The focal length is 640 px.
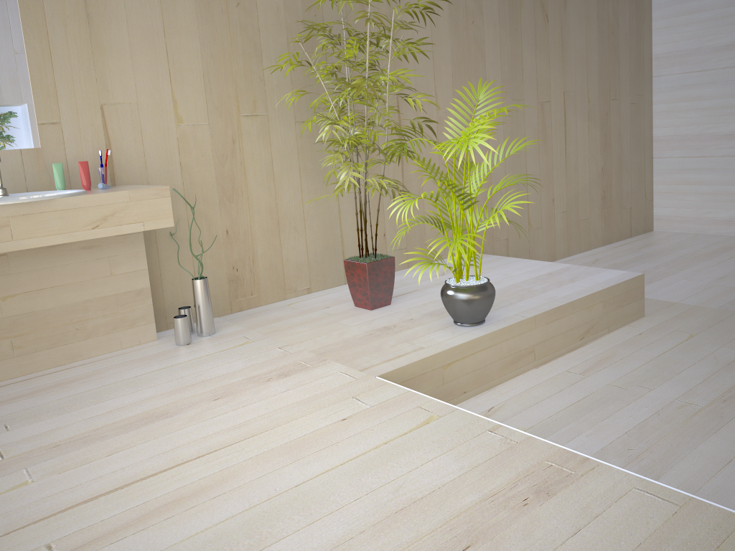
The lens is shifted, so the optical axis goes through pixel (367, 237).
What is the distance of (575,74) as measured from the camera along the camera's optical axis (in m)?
5.47

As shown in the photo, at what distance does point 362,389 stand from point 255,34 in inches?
84.4

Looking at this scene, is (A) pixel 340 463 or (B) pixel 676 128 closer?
(A) pixel 340 463

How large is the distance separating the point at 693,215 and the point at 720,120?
3.07 feet

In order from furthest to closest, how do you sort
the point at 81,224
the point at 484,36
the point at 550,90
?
the point at 550,90
the point at 484,36
the point at 81,224

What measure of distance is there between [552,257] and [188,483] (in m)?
4.26

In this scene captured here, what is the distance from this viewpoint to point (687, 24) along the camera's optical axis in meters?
5.97

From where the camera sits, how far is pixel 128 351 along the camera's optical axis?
3.01 m

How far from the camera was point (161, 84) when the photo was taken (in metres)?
3.21

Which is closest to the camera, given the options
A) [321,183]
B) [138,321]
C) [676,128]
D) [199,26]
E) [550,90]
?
[138,321]

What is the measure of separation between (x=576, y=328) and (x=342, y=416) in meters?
1.68

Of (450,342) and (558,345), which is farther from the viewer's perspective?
(558,345)

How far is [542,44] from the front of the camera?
5156 mm

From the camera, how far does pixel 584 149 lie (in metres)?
5.64

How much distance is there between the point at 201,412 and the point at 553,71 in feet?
13.8

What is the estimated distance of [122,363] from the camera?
285cm

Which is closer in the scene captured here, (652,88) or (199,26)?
(199,26)

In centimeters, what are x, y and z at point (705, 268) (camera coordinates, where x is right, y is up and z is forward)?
(255, -24, 480)

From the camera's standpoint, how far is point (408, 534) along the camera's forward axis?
1474 millimetres

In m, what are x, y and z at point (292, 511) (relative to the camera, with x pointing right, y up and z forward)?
(-0.19, -0.69, 1.60)

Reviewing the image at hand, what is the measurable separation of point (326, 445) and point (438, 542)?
0.58 meters

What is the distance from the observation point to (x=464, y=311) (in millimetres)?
2920

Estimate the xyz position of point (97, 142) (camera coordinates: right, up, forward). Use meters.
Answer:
(-1.29, 0.45, 3.04)
